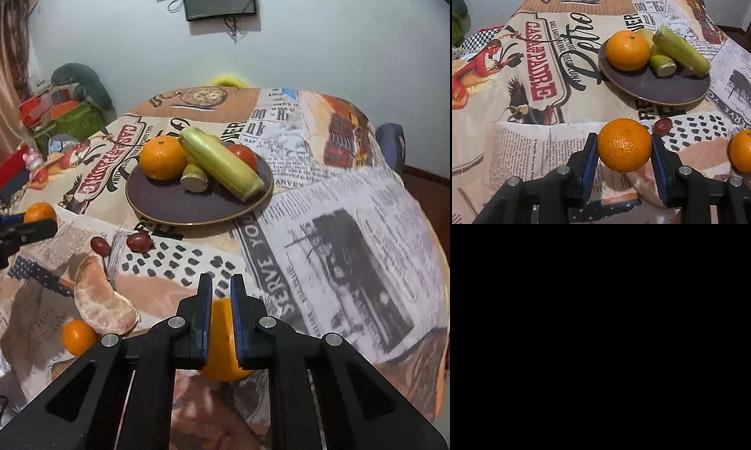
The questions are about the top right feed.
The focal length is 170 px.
How wide is the small mandarin located at (624, 149), so I know how far to open the claw? No need to be exact. Say it as you would aloud. -> Three centimetres
Given the small mandarin located at (624, 149) and the dark plate located at (661, 93), return the one closer to the camera. -> The small mandarin
